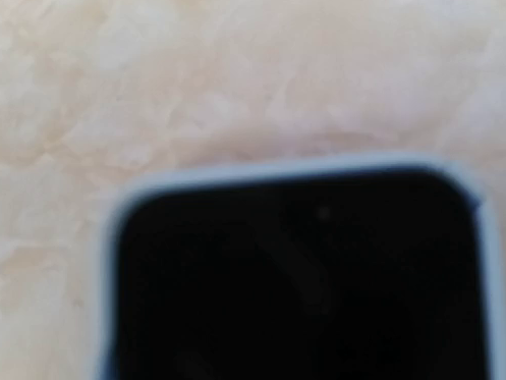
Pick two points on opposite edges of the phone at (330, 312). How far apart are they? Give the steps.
True size ≈ 8.9 cm
Endpoints: (100, 312), (505, 312)
Size in pixels = 505 - 100 = 405 px
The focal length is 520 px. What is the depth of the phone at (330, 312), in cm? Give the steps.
Distance = focal length × true size / size in pixels = 520 × 8.9 / 405 = 11.4 cm
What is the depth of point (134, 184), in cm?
12.0
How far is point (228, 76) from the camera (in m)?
0.12
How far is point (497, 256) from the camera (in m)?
0.11
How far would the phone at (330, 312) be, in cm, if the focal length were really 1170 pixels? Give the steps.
Distance = focal length × true size / size in pixels = 1170 × 8.9 / 405 = 25.7 cm
